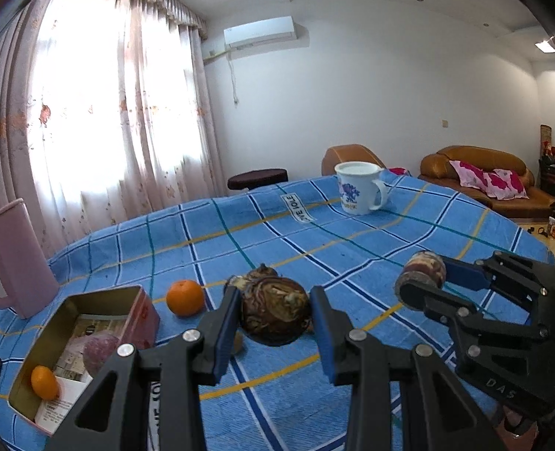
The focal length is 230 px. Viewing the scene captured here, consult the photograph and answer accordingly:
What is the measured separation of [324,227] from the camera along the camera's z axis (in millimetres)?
414

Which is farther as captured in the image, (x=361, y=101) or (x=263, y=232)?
(x=361, y=101)

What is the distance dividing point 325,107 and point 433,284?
255.3 centimetres

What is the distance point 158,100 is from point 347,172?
1.754m

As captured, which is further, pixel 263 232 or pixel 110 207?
pixel 110 207

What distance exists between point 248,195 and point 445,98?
3037 mm

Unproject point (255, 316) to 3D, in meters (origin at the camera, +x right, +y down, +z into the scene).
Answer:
(-0.010, 0.043, 0.100)

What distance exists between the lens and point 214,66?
7.084ft

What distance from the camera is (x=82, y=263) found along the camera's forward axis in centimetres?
34.9

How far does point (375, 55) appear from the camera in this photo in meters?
1.898

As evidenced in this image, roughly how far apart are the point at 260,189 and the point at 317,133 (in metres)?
2.134

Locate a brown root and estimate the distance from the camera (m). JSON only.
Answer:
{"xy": [276, 308], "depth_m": 0.101}

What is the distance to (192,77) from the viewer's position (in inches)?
73.19

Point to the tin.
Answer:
(74, 304)

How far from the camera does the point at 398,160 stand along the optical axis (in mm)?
2318

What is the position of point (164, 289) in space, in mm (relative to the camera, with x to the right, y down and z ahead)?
(-161, 91, 286)

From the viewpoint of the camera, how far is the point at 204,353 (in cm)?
6.9

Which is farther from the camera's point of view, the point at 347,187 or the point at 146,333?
the point at 347,187

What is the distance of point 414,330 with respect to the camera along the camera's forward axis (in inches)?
6.53
